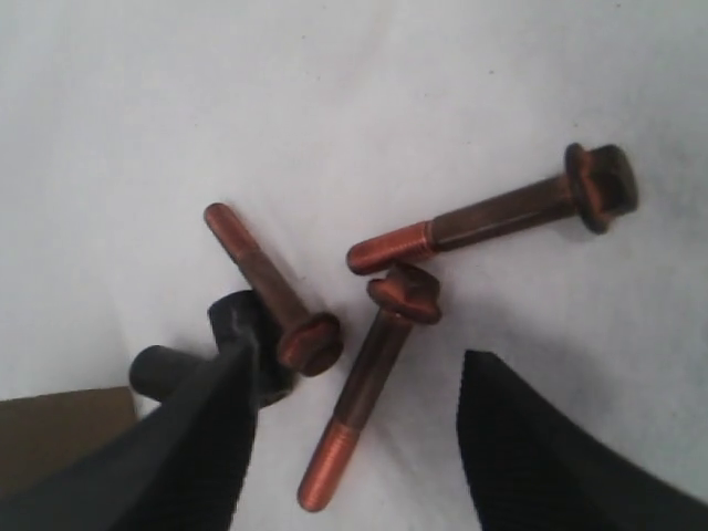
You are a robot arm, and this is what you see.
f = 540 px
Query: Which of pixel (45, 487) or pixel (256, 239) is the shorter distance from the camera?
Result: Pixel (45, 487).
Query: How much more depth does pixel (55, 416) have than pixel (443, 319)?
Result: 1.6 inches.
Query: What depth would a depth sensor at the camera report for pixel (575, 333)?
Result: 5.2 inches.
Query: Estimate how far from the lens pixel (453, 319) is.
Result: 5.9 inches.
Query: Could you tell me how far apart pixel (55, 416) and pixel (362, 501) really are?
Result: 4.4 inches.
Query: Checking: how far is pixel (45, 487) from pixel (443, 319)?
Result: 4.1 inches.
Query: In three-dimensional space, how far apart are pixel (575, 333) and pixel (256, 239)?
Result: 4.3 inches.
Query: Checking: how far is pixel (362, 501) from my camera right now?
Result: 6.3 inches.
